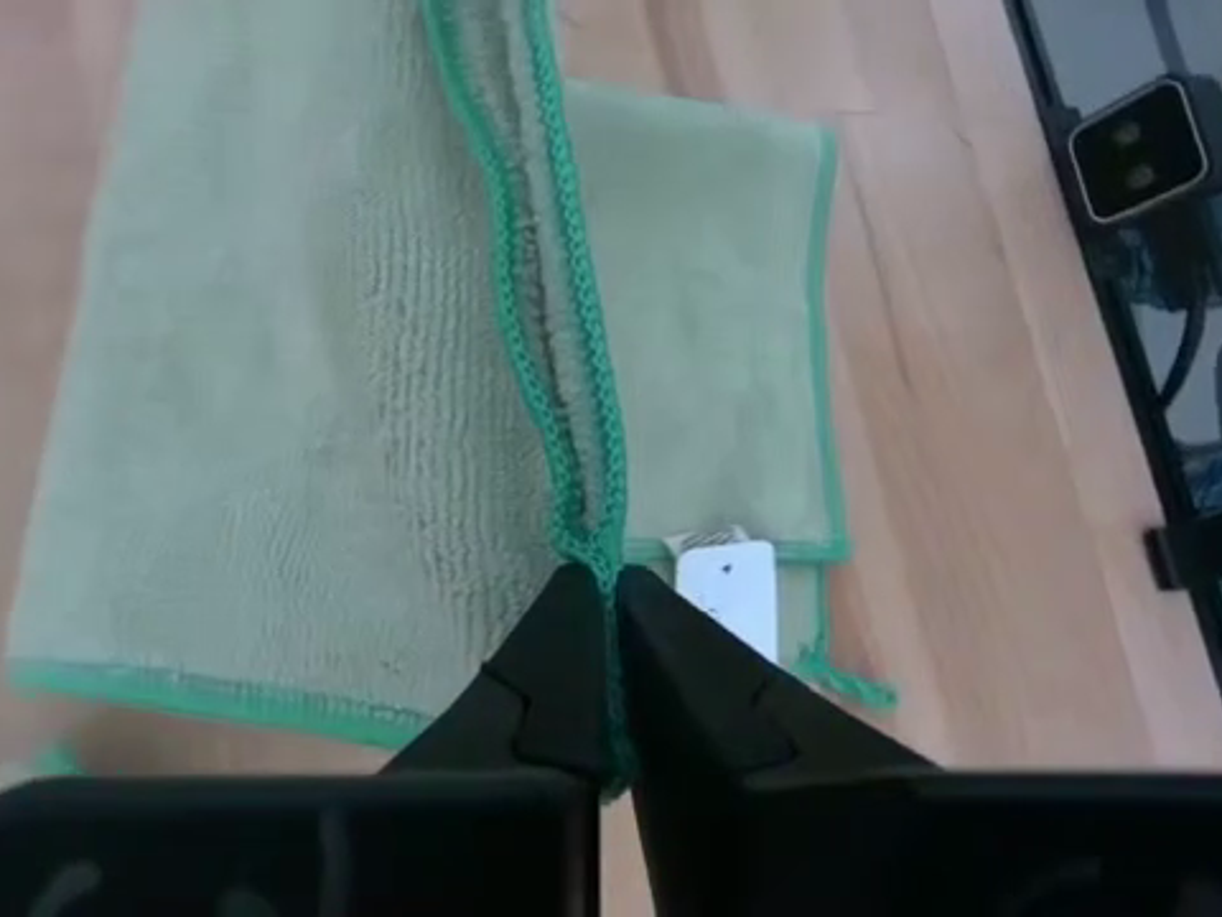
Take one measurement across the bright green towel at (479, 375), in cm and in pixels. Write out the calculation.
True size ≈ 23.0 cm
Edge pixels: (80, 310), (826, 432)
Apparent size = √((826 - 80)² + (432 - 310)²) = 756 px
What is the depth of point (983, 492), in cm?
30.2
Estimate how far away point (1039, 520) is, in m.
0.309
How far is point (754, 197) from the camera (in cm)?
28.9
